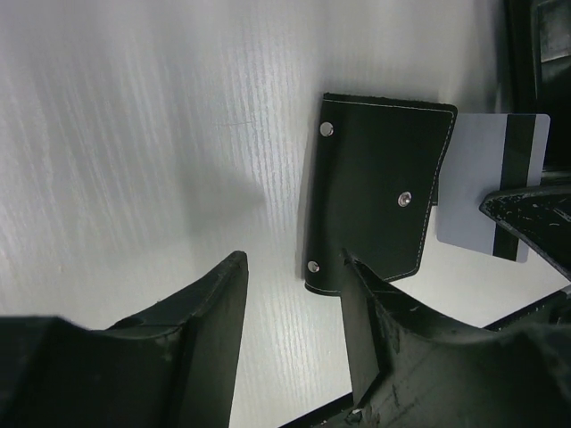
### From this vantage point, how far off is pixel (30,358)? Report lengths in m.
around 0.033 meters

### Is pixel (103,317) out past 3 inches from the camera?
yep

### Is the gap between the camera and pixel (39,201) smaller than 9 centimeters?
nope

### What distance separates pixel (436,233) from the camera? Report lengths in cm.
around 23.9 centimeters

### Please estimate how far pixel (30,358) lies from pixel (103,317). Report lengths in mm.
around 142 millimeters

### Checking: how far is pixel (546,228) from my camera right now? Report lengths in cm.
around 17.8 centimeters

